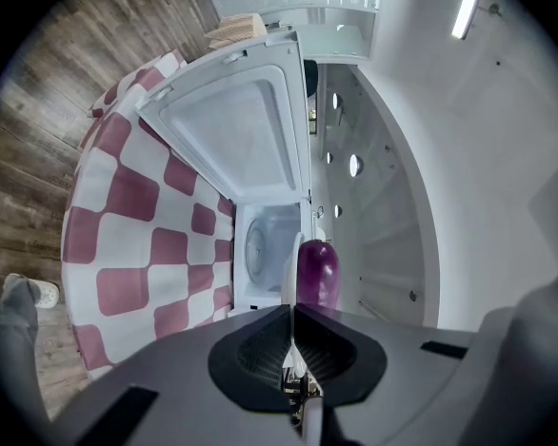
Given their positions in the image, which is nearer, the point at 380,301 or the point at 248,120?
the point at 248,120

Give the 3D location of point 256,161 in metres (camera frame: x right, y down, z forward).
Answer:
(-0.046, -0.126, 0.281)

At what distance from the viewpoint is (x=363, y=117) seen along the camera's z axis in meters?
3.32

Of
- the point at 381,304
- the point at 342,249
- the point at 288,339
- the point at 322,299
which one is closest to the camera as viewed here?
the point at 288,339

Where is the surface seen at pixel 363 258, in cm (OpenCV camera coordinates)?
(286.9, 118.8, 435.1)

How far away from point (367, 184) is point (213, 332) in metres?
4.91

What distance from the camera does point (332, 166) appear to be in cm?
524.9

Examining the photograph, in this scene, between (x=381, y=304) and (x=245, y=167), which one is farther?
(x=381, y=304)

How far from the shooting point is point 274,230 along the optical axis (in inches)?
25.94

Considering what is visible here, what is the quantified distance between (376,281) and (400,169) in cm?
305.5

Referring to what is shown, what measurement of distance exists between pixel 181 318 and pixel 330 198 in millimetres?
5620

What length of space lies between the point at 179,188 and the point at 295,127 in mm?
246

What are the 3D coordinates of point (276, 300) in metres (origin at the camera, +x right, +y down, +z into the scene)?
(-0.008, 0.215, 0.364)

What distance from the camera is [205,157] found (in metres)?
0.26

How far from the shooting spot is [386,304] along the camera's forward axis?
280.0cm

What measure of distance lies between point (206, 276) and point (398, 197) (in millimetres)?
3777

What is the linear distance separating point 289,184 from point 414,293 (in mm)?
2928

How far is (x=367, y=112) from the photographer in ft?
10.07

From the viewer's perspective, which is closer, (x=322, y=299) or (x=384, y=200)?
(x=322, y=299)

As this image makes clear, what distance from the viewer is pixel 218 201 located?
394 millimetres

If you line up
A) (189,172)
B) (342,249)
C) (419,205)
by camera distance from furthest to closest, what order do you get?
(342,249) → (419,205) → (189,172)

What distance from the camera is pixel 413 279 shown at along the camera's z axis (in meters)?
2.03

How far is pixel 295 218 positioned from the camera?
2.072 feet
